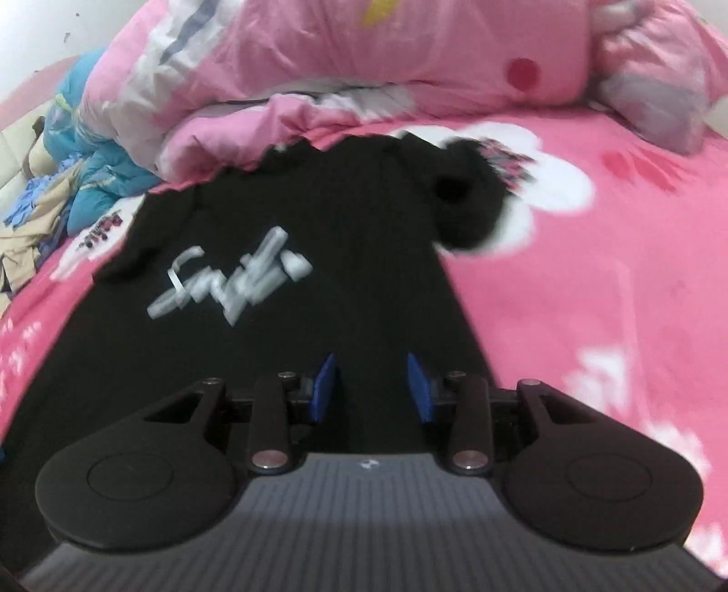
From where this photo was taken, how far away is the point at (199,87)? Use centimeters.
About 35.1 cm from the camera.
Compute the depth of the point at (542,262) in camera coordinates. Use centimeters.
22.0 cm, roughly.
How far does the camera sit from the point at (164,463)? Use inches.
Roughly 1.9 in.
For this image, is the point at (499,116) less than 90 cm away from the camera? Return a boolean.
true
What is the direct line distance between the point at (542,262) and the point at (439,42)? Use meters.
0.255 m
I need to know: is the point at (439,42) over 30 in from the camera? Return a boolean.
false
